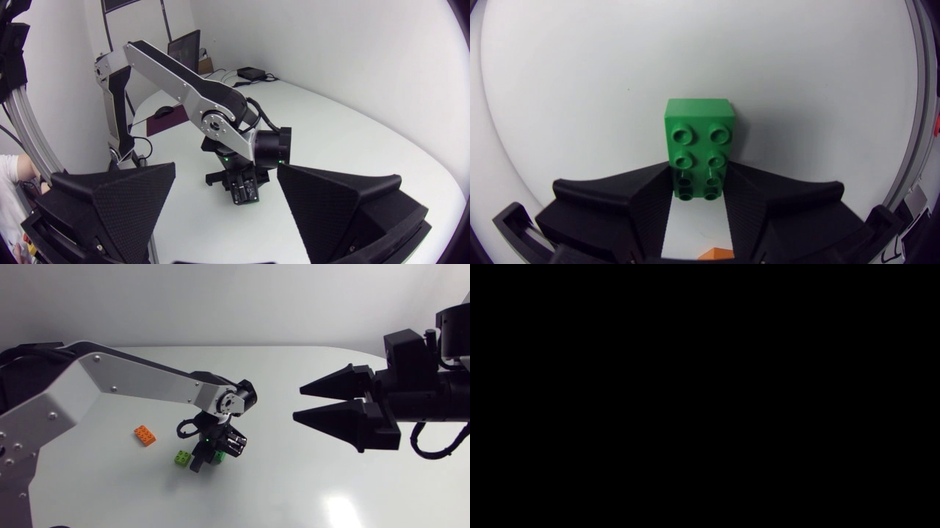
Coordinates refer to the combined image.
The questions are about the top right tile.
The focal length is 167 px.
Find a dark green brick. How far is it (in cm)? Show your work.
Position in the image: (699, 128)
Opposite edges: (667, 149), (730, 149)
Size in the image = 730 - 667 = 63 px
Real size: about 3.2 cm
Depth = focal length * real size / size in the image = 167 * 3.2 / 63 = 8.5 cm
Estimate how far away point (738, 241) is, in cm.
5.8
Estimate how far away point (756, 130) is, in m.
0.099
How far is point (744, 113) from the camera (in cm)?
9.6
